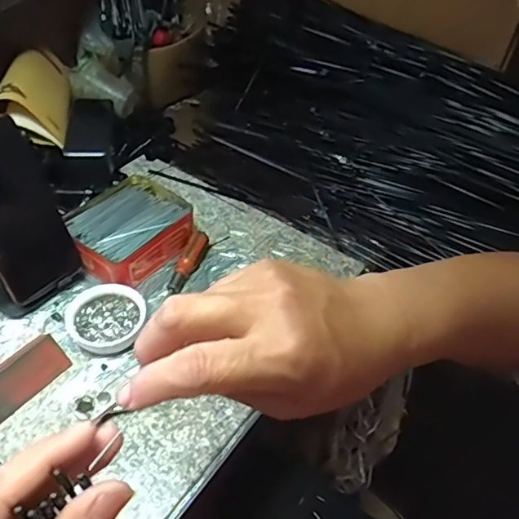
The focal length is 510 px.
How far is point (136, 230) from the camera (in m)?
0.55
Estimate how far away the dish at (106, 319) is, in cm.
48.8
